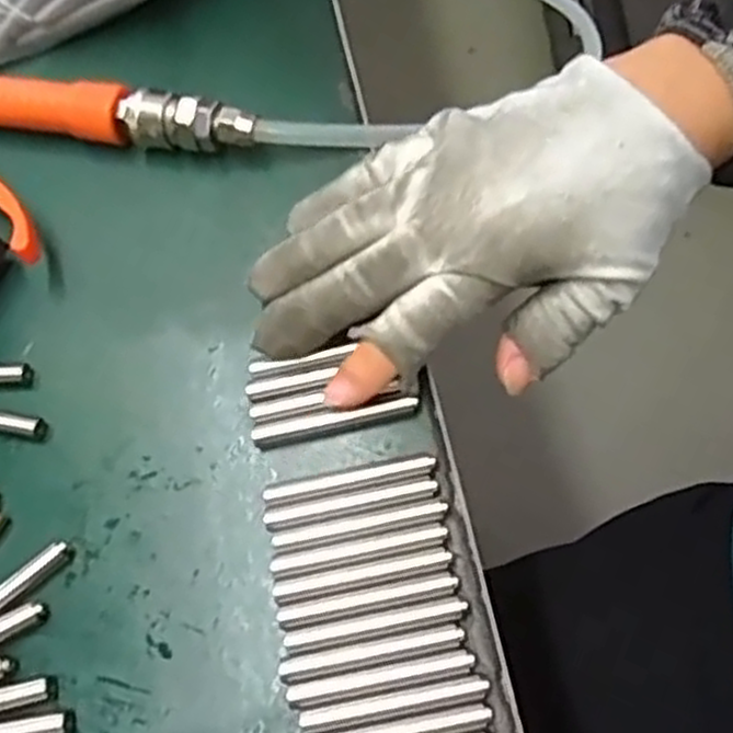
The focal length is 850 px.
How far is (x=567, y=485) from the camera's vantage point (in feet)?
3.647

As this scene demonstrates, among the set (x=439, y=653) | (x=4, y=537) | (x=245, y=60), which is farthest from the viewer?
(x=245, y=60)

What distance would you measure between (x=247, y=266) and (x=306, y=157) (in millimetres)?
51

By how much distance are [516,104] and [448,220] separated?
0.179 feet

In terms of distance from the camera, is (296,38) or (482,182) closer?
(482,182)

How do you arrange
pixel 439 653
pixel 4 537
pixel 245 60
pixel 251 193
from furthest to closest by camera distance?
pixel 245 60 > pixel 251 193 > pixel 4 537 > pixel 439 653

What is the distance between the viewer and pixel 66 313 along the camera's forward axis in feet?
1.096

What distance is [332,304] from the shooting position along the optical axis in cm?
28.7

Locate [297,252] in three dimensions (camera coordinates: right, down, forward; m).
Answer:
(-0.024, -0.041, 0.303)

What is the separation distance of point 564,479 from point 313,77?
846 millimetres

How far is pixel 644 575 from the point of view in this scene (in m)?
0.441

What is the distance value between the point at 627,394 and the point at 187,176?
0.892 meters

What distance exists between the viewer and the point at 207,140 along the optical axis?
0.336 metres

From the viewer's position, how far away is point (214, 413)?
0.311m

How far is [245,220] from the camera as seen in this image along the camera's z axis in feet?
1.106

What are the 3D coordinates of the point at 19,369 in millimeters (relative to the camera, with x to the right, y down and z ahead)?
(-127, 1, 320)

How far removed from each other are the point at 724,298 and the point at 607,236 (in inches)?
37.67

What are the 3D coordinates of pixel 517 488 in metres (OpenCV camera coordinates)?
(0.198, 0.158, 1.109)

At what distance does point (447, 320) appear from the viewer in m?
0.276

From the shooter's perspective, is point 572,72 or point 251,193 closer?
point 572,72

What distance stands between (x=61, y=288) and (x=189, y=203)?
59 millimetres

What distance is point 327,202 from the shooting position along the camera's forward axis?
1.037ft

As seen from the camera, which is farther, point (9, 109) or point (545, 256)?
point (9, 109)
